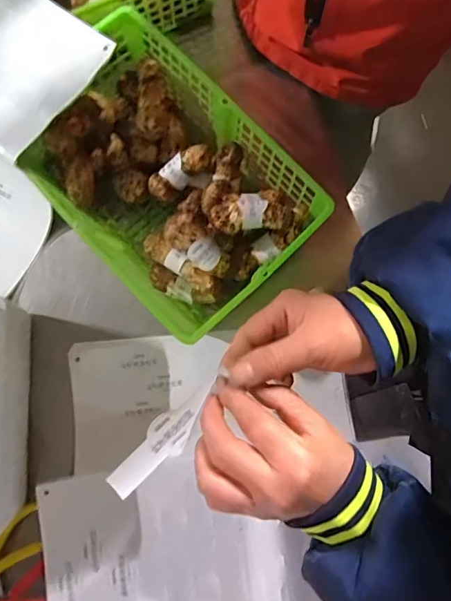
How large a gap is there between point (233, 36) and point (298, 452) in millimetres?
564

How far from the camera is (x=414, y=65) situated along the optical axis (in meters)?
0.518

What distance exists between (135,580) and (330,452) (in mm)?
323

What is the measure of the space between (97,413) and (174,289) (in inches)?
6.76

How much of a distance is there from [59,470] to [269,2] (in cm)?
58.5

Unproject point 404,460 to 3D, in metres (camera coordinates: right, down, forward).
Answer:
(0.194, 0.173, 0.460)

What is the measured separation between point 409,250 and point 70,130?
388 mm

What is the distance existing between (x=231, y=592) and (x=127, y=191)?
1.504ft

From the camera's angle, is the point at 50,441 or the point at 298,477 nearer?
the point at 298,477

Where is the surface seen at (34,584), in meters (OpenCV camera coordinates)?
(-0.210, 0.315, 0.509)

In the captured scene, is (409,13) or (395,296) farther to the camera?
(409,13)

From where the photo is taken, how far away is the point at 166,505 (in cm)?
49.1

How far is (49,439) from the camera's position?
507 mm

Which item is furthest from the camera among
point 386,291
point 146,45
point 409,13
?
point 146,45

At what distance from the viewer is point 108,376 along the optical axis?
53.5 centimetres

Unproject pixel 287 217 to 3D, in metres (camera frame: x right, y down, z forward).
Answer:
(0.068, -0.090, 0.466)

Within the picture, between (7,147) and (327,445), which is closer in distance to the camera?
(327,445)

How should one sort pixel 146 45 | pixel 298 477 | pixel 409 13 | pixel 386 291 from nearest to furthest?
pixel 298 477 < pixel 386 291 < pixel 409 13 < pixel 146 45

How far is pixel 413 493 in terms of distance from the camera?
0.282m

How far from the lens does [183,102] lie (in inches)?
22.08

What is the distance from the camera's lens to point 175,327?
435mm

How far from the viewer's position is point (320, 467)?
264mm

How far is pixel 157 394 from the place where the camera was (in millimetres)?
527
